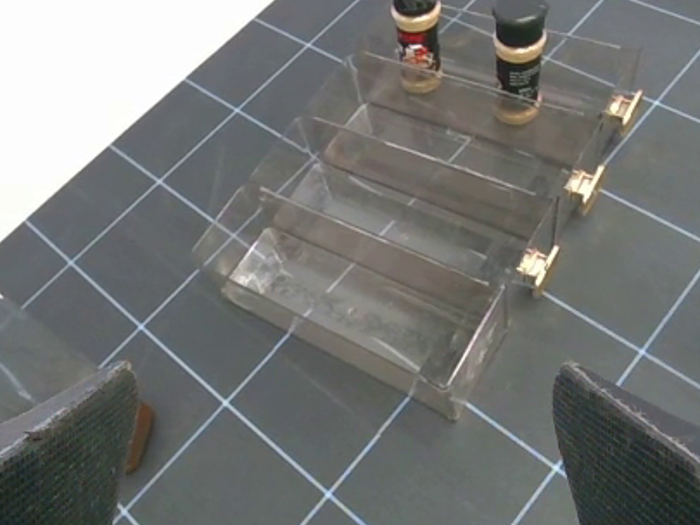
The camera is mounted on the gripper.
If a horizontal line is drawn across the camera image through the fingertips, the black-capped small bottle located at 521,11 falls above it.
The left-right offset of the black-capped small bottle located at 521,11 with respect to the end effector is 127 mm right.
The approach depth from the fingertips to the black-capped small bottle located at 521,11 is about 405 mm.
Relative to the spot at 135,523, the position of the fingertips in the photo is higher.
